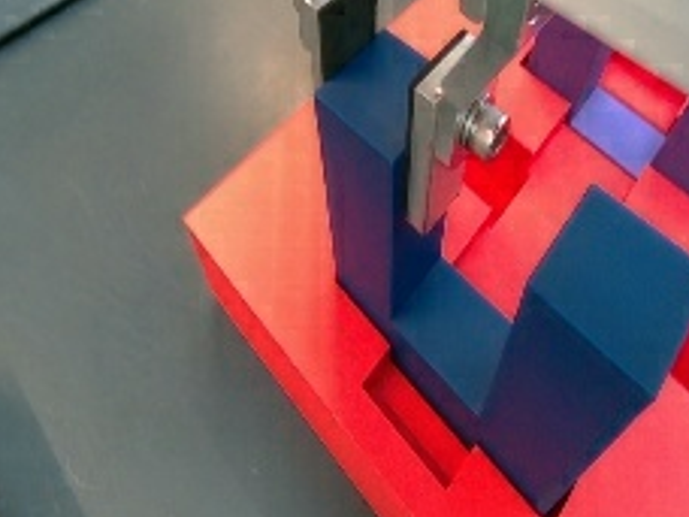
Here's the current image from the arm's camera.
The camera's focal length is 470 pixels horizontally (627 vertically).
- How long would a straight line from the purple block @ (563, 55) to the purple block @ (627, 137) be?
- 4.8 centimeters
